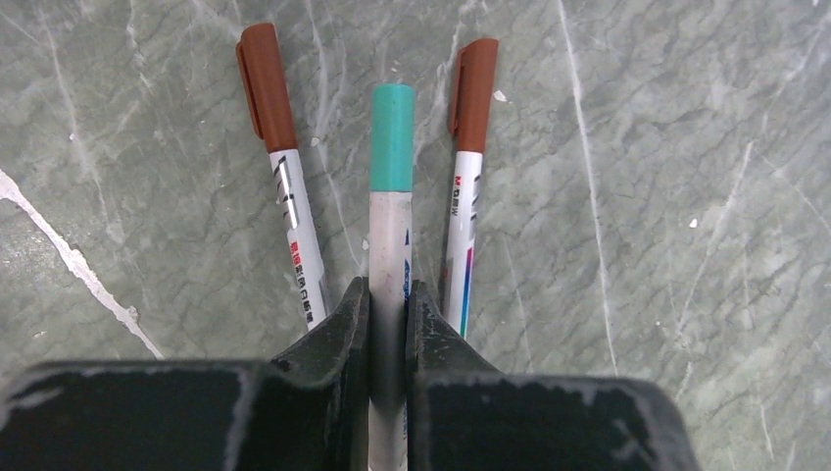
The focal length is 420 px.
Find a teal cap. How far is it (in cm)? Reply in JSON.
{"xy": [393, 97], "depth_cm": 11.5}
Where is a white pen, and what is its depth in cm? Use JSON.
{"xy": [390, 161], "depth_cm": 11.4}
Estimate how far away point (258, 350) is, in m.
0.160
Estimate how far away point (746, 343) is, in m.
0.204
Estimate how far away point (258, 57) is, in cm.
14.1
